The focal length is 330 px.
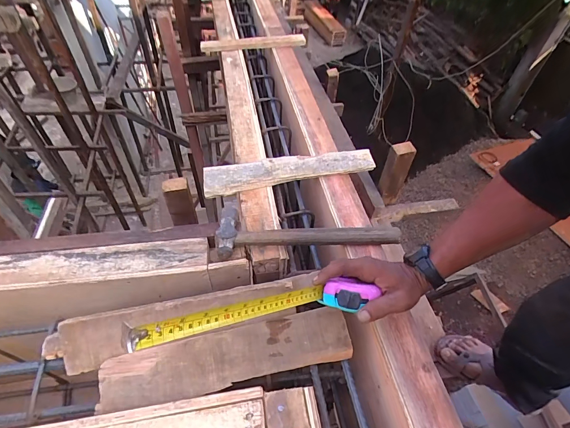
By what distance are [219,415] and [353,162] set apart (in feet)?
1.677

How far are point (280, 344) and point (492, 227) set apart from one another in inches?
12.74

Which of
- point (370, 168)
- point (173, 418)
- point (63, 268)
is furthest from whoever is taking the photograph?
point (370, 168)

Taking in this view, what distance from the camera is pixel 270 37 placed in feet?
3.472

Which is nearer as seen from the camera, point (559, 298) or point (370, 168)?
point (559, 298)

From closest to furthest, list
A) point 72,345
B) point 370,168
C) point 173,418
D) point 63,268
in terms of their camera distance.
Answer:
1. point 173,418
2. point 72,345
3. point 63,268
4. point 370,168

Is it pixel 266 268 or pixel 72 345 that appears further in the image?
pixel 266 268

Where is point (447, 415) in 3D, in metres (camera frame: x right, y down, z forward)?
(0.204, 0.253, 0.413)

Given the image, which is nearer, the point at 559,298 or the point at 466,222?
the point at 466,222

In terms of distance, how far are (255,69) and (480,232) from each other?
3.252ft

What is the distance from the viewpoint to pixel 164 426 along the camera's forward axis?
40.4 centimetres

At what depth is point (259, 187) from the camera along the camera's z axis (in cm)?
65.7

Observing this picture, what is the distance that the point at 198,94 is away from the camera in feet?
7.652

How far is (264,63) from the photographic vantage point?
1.140 metres

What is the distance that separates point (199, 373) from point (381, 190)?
0.868m

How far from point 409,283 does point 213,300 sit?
0.277 metres

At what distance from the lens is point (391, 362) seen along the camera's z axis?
17.93 inches

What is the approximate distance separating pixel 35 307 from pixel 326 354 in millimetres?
483

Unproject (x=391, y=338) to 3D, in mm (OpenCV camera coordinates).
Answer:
(153, 180, 475)

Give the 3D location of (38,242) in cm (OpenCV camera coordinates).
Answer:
(-41.3, 4.7, 55.1)

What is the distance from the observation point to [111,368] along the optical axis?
0.450m

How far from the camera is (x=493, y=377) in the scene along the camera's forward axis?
2.539 ft

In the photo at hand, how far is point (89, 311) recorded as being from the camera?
1.909 feet
